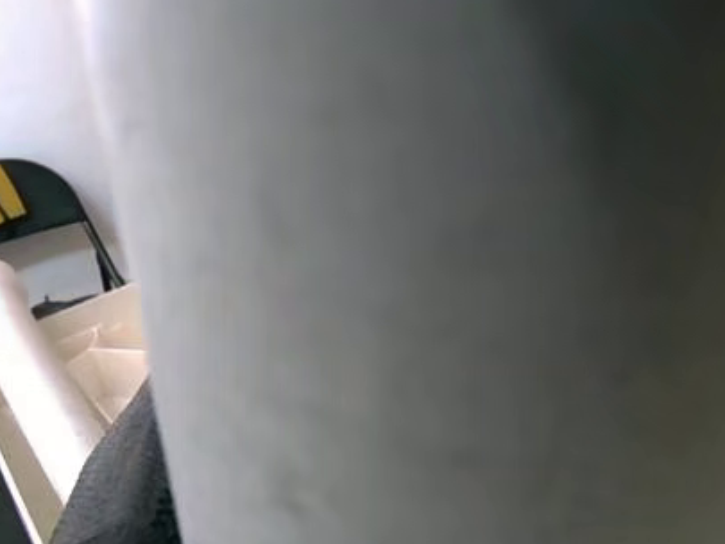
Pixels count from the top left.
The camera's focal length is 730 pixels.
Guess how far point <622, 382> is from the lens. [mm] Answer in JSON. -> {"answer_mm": 52}
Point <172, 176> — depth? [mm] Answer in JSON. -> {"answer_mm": 53}
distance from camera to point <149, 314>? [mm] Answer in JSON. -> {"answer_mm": 62}
